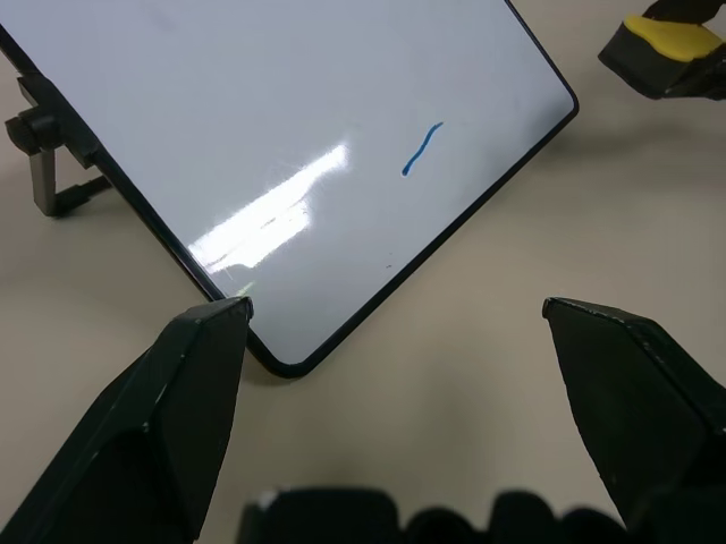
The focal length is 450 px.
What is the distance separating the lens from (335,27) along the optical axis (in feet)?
0.624

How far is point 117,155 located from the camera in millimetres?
143

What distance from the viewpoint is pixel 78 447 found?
0.056m

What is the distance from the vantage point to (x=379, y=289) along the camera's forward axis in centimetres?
17.5

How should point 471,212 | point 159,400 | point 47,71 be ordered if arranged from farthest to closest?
point 471,212, point 47,71, point 159,400

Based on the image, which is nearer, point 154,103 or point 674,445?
point 674,445

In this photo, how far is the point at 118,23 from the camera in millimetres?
150

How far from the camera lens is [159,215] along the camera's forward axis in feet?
0.479

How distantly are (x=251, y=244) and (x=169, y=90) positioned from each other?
0.199ft

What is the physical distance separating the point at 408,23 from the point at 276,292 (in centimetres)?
14.6

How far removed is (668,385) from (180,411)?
0.071 meters

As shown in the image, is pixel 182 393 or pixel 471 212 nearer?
pixel 182 393

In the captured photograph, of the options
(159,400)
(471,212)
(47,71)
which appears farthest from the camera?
(471,212)

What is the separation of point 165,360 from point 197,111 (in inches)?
4.68

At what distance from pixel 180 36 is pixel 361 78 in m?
0.073

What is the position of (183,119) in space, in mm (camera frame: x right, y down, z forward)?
(-62, -54, 155)

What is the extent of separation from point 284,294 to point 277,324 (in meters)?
0.011

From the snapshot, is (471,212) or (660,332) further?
(471,212)

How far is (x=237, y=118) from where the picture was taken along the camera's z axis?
6.44 inches

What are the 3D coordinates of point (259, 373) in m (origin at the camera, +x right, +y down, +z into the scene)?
(-0.039, 0.038, 0.171)

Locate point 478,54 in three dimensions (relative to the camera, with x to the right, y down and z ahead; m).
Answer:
(0.060, -0.113, 0.227)

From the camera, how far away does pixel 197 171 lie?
154 mm

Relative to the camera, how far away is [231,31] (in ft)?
0.552
